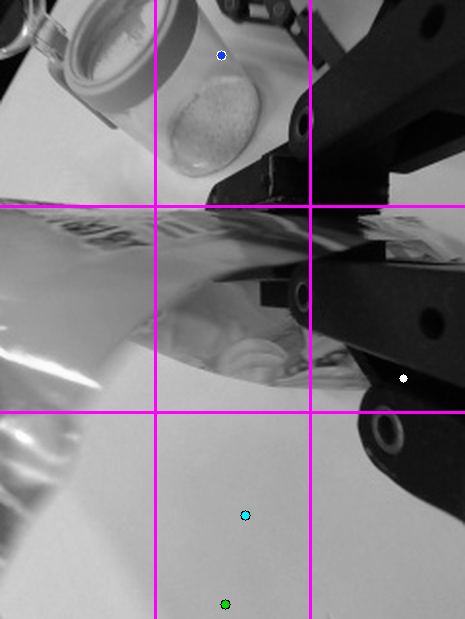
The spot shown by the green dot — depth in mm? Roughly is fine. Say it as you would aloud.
Two hundred twelve millimetres.
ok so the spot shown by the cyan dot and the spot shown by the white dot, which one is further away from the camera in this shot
The spot shown by the cyan dot.
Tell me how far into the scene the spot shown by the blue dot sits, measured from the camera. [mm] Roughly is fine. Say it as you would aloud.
Two hundred twenty-five millimetres.
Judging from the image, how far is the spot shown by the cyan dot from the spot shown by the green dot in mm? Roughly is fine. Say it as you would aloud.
Forty-one millimetres.
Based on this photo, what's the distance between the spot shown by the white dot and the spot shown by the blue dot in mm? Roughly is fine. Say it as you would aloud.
Two hundred twenty-five millimetres.
